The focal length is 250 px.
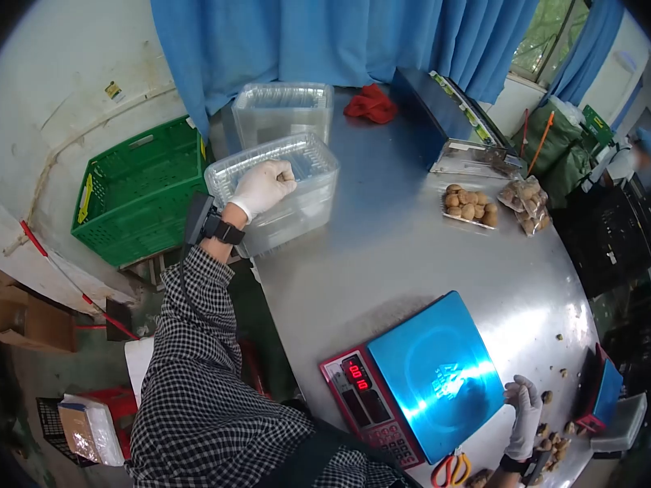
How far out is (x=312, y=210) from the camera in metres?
0.503

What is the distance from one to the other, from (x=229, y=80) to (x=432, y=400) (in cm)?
115.2

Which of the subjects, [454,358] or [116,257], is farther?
[116,257]

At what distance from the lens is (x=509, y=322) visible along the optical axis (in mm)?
538

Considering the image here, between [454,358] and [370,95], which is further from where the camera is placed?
[370,95]

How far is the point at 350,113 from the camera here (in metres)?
0.805

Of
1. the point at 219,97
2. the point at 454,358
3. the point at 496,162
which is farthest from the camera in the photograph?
the point at 219,97

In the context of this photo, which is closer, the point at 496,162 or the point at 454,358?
the point at 454,358

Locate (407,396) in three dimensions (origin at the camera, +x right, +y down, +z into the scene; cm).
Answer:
(14.1, 26.2, 35.4)

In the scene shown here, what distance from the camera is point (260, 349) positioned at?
1147 millimetres

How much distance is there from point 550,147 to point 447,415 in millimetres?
2087

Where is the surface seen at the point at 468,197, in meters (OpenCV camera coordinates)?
(0.422, -0.138, 0.642)

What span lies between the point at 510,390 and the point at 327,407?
0.354 m

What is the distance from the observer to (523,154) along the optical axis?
61.65 inches

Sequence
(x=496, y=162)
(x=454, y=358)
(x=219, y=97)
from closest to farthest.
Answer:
(x=454, y=358)
(x=496, y=162)
(x=219, y=97)

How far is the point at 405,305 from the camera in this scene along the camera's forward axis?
21.57 inches

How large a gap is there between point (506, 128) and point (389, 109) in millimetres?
1566

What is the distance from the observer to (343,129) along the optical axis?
2.701 ft

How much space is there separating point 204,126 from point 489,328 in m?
1.127

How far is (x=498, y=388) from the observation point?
36.0 cm

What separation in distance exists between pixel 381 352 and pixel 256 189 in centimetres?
32.9

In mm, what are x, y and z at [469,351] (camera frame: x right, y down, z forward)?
(280, 209, 395)

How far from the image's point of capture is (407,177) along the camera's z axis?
0.766m
